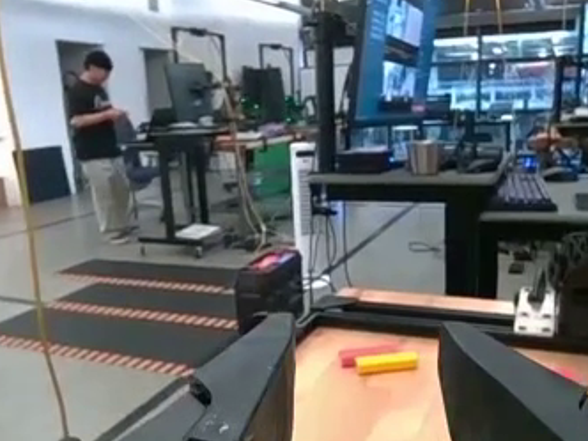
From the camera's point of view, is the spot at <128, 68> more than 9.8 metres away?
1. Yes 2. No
2. No
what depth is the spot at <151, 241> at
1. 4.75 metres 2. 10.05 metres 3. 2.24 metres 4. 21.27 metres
1. 4.75 metres
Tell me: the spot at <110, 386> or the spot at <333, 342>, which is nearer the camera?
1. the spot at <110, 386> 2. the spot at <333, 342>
2. the spot at <333, 342>
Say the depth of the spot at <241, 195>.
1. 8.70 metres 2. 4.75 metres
2. 4.75 metres
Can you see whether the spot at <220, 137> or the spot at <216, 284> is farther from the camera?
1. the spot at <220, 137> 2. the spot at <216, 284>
1. the spot at <220, 137>
